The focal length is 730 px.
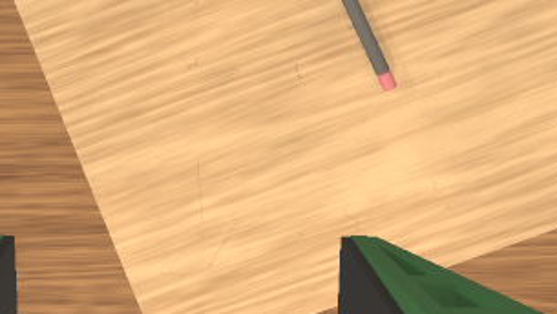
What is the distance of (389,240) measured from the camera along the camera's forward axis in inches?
15.92

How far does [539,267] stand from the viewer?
42.3 centimetres

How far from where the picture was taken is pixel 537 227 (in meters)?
0.416

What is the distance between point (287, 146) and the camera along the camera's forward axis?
1.256ft

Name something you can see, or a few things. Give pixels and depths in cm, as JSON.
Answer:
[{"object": "pen", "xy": [349, 0], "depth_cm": 36.3}]

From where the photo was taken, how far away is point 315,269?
1.317 ft

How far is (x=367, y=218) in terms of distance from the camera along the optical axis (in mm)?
399

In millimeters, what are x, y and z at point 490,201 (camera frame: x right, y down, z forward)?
(109, 23, 409)

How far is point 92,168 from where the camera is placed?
1.207ft

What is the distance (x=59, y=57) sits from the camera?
13.85 inches
